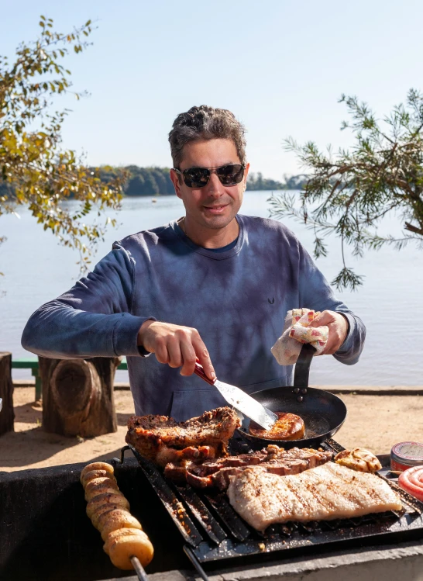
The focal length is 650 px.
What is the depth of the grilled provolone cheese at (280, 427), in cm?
248.8
